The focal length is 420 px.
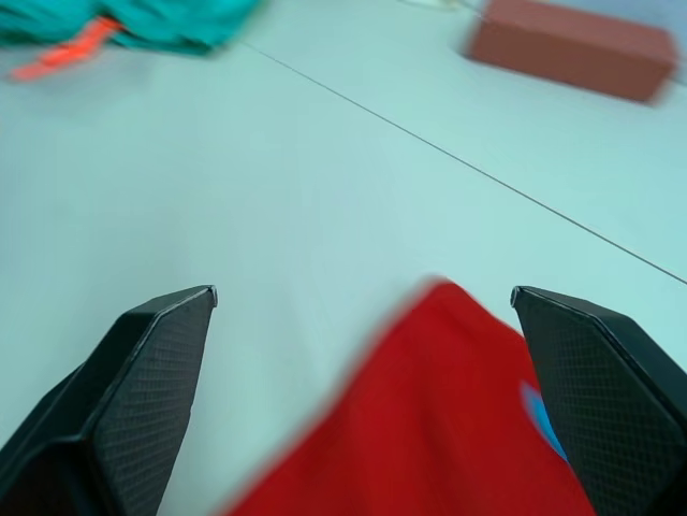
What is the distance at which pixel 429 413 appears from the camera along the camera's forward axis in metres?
0.189

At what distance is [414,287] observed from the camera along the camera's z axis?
24.7cm

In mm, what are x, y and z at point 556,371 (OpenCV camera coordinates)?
(41, 23, 82)

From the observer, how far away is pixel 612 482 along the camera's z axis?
0.065 metres

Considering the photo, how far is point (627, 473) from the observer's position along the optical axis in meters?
0.062

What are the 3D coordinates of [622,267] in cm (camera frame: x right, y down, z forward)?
(18.4, 0.8, 28.1)

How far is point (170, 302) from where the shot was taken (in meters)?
0.081

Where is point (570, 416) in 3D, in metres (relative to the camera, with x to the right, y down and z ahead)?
(0.041, 0.029, 0.077)

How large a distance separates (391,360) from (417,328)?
2.5 cm

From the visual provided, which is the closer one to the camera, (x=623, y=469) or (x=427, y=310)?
(x=623, y=469)

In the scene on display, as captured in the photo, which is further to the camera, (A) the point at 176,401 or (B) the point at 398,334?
(B) the point at 398,334

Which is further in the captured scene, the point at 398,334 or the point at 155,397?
the point at 398,334

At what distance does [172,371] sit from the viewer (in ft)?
0.250

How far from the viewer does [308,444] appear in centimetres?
18.0

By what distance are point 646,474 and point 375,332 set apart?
16.6cm

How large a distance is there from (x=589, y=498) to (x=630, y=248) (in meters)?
0.278

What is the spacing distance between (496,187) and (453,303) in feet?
0.452

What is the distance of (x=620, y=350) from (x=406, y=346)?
0.154 m

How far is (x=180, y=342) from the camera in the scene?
81 mm

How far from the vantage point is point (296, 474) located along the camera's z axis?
17.1cm

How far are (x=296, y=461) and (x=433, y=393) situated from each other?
0.224 feet
